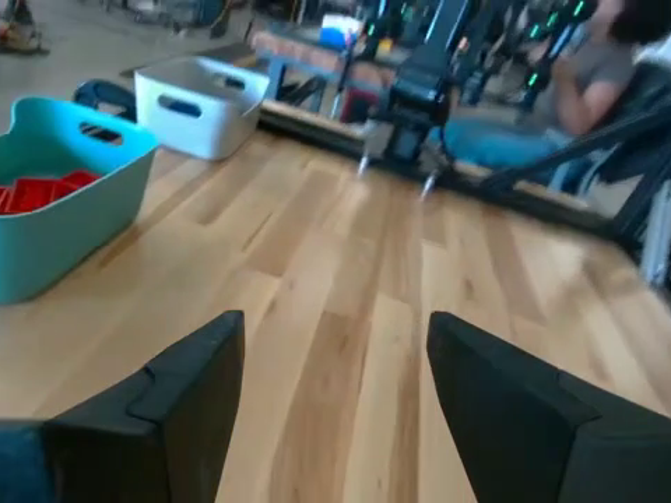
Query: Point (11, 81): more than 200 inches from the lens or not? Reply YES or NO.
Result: NO
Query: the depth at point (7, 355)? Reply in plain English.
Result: It's 10.2 inches away.
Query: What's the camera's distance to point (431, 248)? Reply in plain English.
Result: I'd estimate 21.1 inches.
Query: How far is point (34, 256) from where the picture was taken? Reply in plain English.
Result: I'd say 10.9 inches.
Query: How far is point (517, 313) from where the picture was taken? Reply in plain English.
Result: Roughly 18.4 inches.
